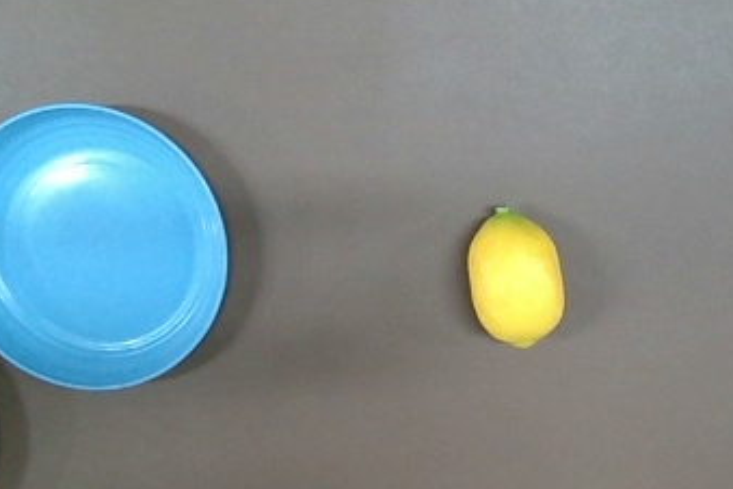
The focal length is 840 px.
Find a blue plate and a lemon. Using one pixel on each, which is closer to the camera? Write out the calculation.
Blue plate: at (85, 243), depth ~ 58.8 cm
Lemon: at (515, 280), depth ~ 52.7 cm
Depths: 52.7 < 58.8
Closer: lemon
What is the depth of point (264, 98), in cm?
57.2
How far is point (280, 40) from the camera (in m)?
0.564
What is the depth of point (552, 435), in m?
0.609
